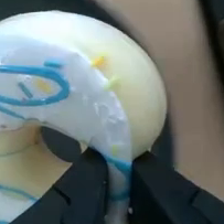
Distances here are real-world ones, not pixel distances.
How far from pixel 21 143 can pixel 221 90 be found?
0.129 m

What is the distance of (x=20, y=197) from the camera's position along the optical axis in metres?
0.111

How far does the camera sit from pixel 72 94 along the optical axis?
0.093 metres

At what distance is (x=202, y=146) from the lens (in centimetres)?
19.9

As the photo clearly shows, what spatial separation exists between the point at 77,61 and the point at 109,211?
0.040 metres

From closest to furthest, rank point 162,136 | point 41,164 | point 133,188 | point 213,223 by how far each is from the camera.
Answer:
point 213,223
point 133,188
point 41,164
point 162,136

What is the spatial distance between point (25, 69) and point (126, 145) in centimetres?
3.3

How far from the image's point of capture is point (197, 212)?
0.067 meters

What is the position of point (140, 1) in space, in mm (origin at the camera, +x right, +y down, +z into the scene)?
(16, -63, 203)

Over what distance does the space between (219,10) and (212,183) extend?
0.094 m

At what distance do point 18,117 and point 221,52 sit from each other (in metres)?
0.140

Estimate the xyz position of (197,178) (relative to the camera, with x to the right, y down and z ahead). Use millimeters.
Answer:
(45, 35, 197)

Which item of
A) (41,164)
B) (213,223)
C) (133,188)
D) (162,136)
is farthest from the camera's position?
(162,136)

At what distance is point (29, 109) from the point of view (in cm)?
9.9

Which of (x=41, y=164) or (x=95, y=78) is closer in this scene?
(x=95, y=78)

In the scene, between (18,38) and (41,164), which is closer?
(18,38)

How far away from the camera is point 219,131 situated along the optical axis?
20.1 cm

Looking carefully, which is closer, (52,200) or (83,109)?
(52,200)

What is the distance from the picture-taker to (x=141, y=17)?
7.96 inches

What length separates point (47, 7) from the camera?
0.606 ft

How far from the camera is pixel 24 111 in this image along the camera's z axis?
0.328 ft

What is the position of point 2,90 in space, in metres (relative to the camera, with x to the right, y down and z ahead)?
(-0.031, -0.006, 0.099)

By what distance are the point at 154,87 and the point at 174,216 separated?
0.150 ft
